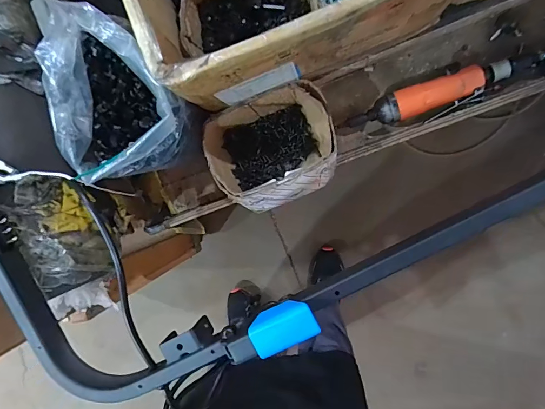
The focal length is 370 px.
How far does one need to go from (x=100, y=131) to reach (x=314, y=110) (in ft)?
0.957

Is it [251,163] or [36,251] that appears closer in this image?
[36,251]

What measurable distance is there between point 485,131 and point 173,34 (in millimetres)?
1020

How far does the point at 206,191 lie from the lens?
608 millimetres

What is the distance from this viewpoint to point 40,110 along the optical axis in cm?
42.1

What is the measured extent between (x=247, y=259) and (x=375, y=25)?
0.974 meters

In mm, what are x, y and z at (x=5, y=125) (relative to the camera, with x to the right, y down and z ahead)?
(-288, -85, 402)

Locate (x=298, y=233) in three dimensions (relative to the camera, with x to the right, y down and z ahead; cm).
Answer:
(8.5, 9.8, 123.8)

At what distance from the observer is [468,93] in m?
0.509

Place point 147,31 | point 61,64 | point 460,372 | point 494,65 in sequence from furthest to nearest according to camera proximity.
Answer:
point 460,372 → point 494,65 → point 61,64 → point 147,31

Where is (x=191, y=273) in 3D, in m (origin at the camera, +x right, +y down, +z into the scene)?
(-0.275, 0.234, 1.268)

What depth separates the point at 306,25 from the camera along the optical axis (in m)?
0.349

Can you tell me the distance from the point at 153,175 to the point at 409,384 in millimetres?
1153

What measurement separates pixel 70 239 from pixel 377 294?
1.184 m

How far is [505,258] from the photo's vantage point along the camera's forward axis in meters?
1.255

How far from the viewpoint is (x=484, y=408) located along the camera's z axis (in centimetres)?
109.8

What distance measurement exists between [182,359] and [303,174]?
0.819 feet

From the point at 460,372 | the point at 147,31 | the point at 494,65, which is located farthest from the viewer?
the point at 460,372

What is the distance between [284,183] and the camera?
46.8cm

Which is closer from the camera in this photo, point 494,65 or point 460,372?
point 494,65

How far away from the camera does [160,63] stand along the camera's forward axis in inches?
14.52

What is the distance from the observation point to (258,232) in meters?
1.268

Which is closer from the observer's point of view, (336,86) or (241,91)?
(241,91)
